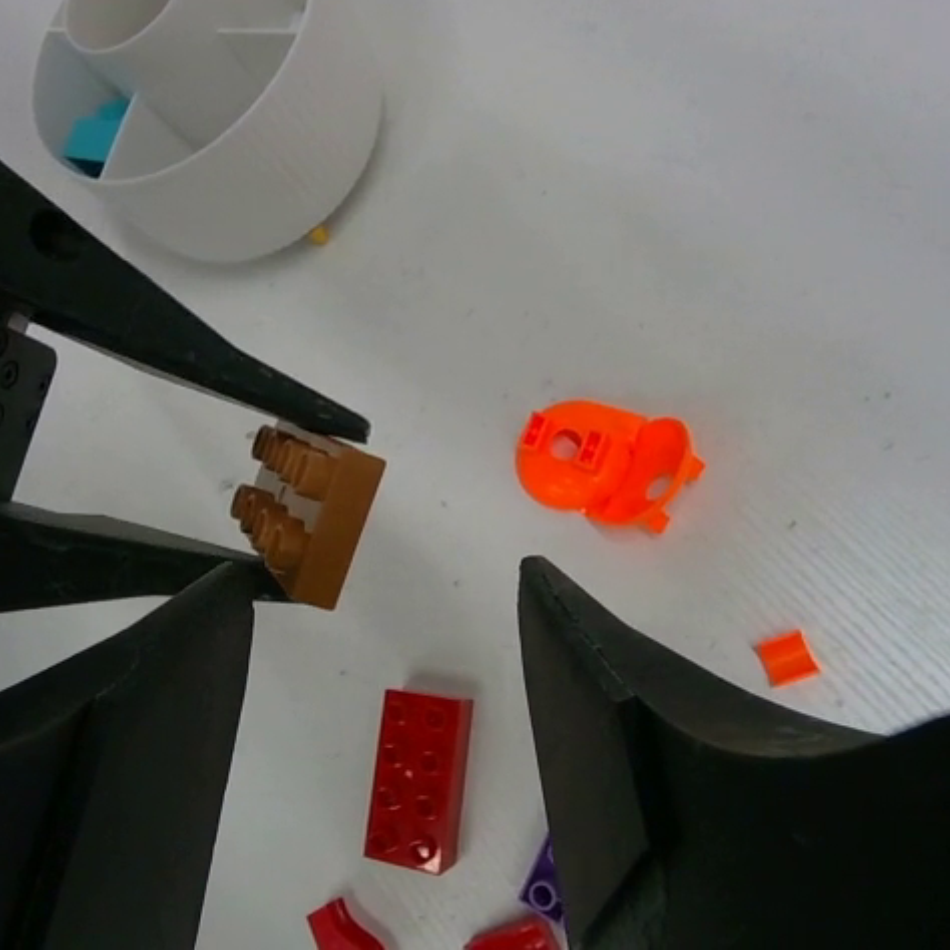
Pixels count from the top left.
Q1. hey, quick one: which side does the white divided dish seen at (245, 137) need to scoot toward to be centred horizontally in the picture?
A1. right

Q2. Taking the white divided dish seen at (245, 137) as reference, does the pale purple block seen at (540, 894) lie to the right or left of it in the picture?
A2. right

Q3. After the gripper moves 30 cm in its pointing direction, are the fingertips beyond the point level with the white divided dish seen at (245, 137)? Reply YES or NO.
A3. YES

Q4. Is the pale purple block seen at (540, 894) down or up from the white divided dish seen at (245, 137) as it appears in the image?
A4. down

